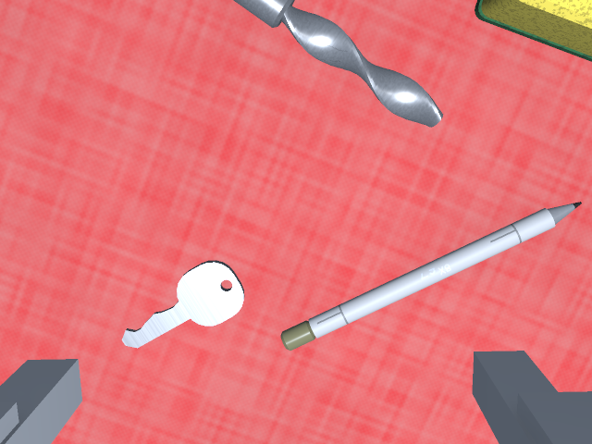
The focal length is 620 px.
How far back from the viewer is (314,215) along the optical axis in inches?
8.10

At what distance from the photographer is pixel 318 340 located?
0.214 metres

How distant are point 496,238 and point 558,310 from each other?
38 mm

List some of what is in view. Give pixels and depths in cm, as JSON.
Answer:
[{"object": "pen", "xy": [425, 276], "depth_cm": 20.3}, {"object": "key", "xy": [194, 302], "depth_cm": 20.8}]

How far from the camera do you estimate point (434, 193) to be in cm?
20.5

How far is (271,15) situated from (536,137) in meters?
0.095

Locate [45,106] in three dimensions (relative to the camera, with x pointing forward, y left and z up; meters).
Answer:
(0.199, 0.079, 0.037)

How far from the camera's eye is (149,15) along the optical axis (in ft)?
0.635

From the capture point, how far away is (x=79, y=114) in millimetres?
199

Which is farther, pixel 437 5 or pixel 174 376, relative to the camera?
pixel 174 376

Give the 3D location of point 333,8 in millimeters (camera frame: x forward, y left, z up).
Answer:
(193, -12, 67)

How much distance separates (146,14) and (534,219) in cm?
14.0

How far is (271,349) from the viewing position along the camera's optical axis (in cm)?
21.5

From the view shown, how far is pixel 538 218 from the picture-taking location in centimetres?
20.0

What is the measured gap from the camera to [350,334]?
0.214m

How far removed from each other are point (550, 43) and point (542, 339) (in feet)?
0.328
